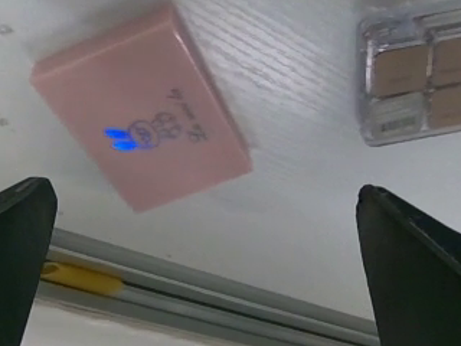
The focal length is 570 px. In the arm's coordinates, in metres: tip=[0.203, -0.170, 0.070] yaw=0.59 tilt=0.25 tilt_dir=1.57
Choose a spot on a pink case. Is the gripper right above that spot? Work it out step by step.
Pink case: at (141, 120)
Going straight down, the gripper lands at: (185, 82)
Error right in the image ≈ -0.016 m
Error up in the image ≈ -0.016 m
Image right, in the arm's axes = (cos(yaw), sin(yaw)) = (cos(0.59), sin(0.59)) = (0.831, 0.556)
Image up, in the arm's axes = (-sin(yaw), cos(yaw)) = (-0.556, 0.831)
Move = error right × image right + error up × image up = -0.016 × (0.831, 0.556) + (-0.016) × (-0.556, 0.831) = (-0.004, -0.022) m
New position = tip + move = (0.203, -0.170) + (-0.004, -0.022) = (0.199, -0.192) m
Length of the move = √((-0.004)² + (-0.022)²) = 0.022 m
Lined up (within 0.02 m)? 0.022 ≥ 0.02, so no
